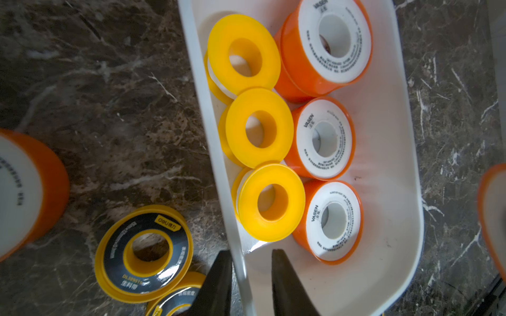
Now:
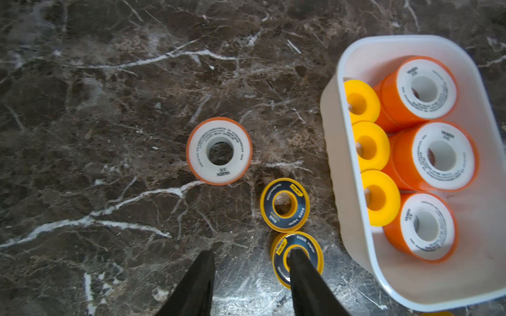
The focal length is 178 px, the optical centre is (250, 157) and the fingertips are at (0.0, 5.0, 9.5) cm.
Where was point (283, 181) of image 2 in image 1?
[141, 216]
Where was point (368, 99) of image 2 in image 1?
[263, 50]
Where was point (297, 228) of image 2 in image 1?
[176, 283]
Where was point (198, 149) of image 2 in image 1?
out of view
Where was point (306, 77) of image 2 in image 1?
[169, 16]
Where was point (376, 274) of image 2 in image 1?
out of view
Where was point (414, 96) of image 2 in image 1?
[322, 48]
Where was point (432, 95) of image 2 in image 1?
[344, 48]
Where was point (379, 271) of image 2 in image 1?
out of view
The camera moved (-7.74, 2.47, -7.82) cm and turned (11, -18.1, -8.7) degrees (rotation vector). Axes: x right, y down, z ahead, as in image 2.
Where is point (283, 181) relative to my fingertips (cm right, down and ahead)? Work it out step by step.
Match in image 1: (141, 216)
Lens distortion: small
With the camera's turn undone = (141, 216) rotated by (-11, 18.1, 8.7) degrees = (194, 233)
Shift in x = 194 − 283 = -89 px
Pixels from centre = 194 − 250 = -56 px
Depth = (focal length × move right − pixels from centre × move ahead) ÷ shift = (178 × (-7.74) − (-56) × (-7.82)) ÷ (-89) = (-1377.72 − 437.92) ÷ (-89) = -1815.64 ÷ (-89) = 20.4 cm
Right of the camera ≈ 3.8 cm
Down from the camera ≈ 2.6 cm
From the fingertips = (right, down, depth) − fingertips = (3.8, 2.6, 20.4) − (0.0, 5.0, 9.5) = (3.8, -2.4, 10.9) cm
Between the fingers? no
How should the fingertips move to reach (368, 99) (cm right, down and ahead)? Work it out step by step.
Match in image 1: (263, 50)
Lens distortion: small
With the camera's turn undone = (263, 50) rotated by (-11, 18.1, 8.7) degrees = (333, 93)
Shift in x = 333 − 368 = -35 px
Pixels from centre = 333 − 250 = 83 px
Depth = (focal length × move right − pixels from centre × move ahead) ÷ shift = (178 × (-7.74) − 83 × (-7.82)) ÷ (-35) = (-1377.72 − (-649.06)) ÷ (-35) = -728.66 ÷ (-35) = 20.8 cm
Right of the camera ≈ 13.7 cm
Down from the camera ≈ -6.5 cm
From the fingertips = (right, down, depth) − fingertips = (13.7, -6.5, 20.8) − (0.0, 5.0, 9.5) = (13.7, -11.5, 11.3) cm
Between the fingers? no
